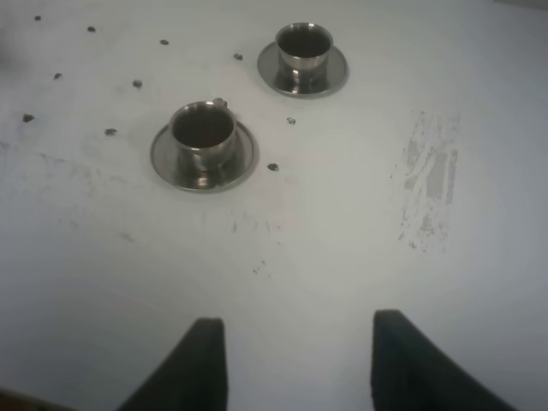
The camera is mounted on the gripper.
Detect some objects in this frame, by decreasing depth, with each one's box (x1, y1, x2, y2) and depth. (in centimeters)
- metal saucer: [258, 42, 348, 98]; 55.0 cm
- metal cup: [276, 22, 333, 85]; 53.9 cm
- metal cup: [169, 98, 237, 171]; 46.9 cm
- metal saucer: [151, 122, 257, 192]; 46.9 cm

